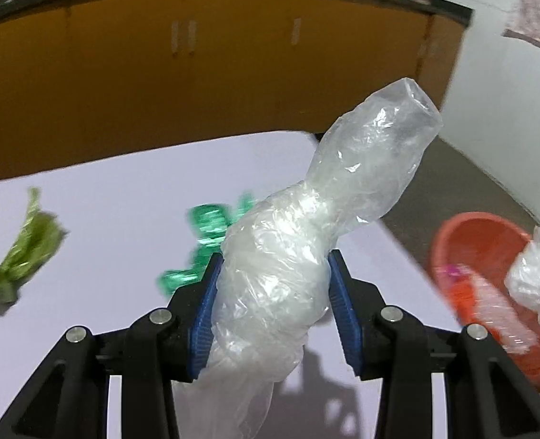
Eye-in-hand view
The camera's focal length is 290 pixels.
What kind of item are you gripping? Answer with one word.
bag
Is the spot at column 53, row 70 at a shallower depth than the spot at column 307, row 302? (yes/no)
No.
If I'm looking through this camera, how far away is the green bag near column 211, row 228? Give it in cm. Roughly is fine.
Approx. 25 centimeters.
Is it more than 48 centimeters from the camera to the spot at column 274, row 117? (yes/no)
Yes.
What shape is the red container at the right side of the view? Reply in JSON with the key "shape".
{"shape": "round"}
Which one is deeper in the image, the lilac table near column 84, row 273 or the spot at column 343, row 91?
The spot at column 343, row 91.
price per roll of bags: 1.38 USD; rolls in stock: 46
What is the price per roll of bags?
1.38 USD per roll
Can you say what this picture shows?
A black gripper holds a crumpled translucent plastic bag above a pale table, with green items lying on the table and a red container off to the right.
